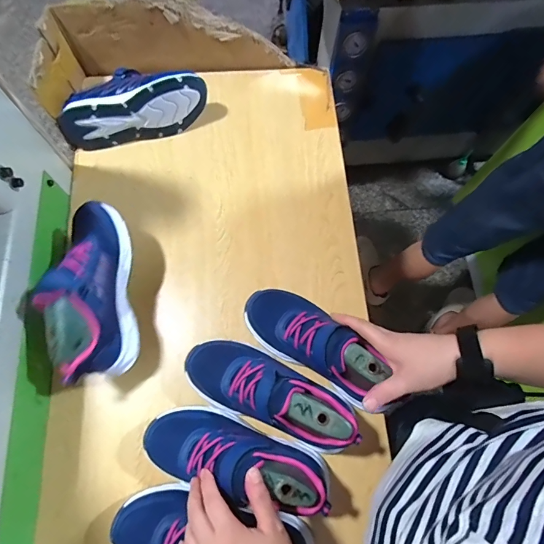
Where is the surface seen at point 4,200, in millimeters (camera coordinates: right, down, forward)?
(-339, -91, 481)

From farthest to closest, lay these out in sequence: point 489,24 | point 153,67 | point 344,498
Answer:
point 489,24 → point 153,67 → point 344,498

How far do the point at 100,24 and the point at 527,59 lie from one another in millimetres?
1112

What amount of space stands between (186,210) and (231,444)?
0.370m

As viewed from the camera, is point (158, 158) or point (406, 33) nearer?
point (158, 158)

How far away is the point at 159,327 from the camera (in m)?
0.573

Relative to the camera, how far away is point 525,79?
3.715 ft

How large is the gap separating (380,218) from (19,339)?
125.9 centimetres

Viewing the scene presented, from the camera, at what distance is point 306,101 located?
73.3cm

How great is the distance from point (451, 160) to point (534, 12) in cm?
58.1

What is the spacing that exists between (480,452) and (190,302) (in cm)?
41.5

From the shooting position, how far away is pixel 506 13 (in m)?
0.920

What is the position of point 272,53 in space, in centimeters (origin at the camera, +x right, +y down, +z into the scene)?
(0.2, -41.3, 71.8)

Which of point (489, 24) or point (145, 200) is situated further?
point (489, 24)

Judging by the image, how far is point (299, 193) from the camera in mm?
651

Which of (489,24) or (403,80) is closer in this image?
(489,24)

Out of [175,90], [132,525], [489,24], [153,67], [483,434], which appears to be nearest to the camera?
[483,434]

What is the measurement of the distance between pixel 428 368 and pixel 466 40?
1.018 metres

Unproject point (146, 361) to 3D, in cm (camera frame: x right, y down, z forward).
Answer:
(-18.4, 13.2, 55.5)

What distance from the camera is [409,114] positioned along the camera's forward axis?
4.107 feet

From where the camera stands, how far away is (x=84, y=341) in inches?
18.49

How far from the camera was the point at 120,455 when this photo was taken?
0.517 metres

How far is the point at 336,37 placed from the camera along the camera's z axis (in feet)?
3.057
